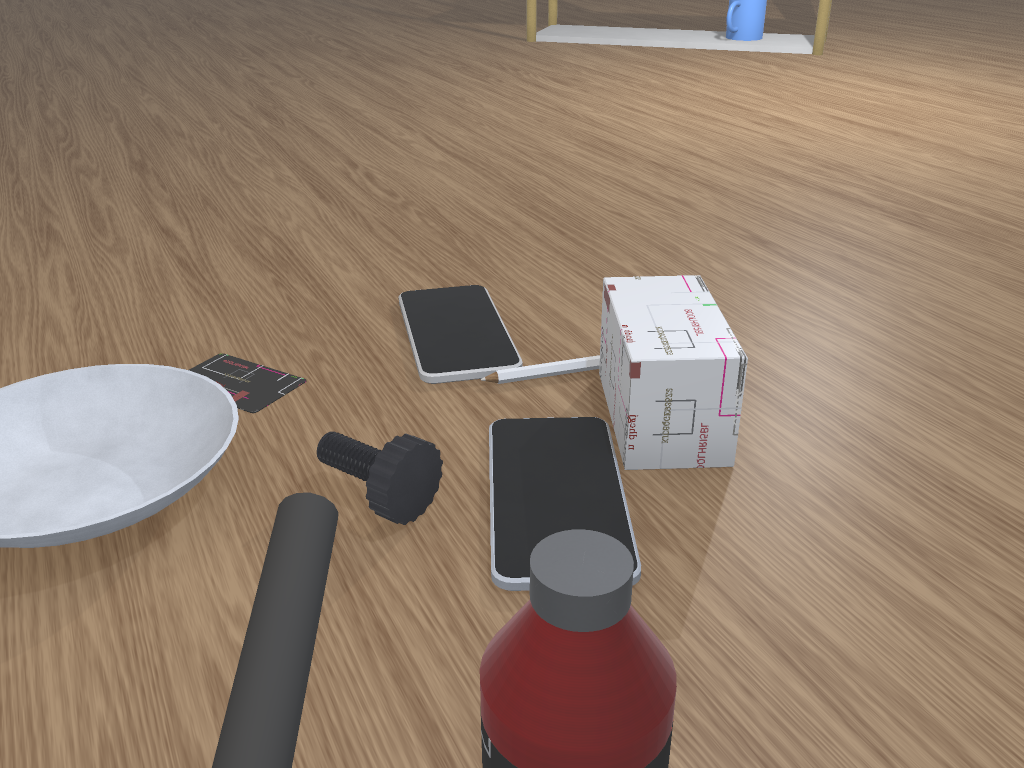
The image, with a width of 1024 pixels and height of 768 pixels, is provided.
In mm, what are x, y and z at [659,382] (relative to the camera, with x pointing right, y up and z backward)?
(85, 1, -538)

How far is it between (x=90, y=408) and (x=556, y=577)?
444 mm

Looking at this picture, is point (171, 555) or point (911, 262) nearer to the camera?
point (171, 555)

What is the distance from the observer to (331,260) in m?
0.88

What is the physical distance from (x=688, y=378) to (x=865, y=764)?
0.743 ft

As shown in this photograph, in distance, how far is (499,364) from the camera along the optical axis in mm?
671

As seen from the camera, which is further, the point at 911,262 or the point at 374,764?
the point at 911,262

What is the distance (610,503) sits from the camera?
20.62 inches

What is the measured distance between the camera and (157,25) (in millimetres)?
2211

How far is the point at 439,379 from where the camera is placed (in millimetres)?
661

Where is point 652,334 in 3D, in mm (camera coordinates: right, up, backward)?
(84, 29, -559)

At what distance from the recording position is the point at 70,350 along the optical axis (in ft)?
2.34

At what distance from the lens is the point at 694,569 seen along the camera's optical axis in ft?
1.60

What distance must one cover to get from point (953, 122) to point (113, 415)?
1.21m

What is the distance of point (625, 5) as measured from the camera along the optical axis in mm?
2476

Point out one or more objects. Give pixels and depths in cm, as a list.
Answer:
- bolt [388,472]: 49.6 cm
- bottle [577,667]: 26.7 cm

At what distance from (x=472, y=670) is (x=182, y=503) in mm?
215
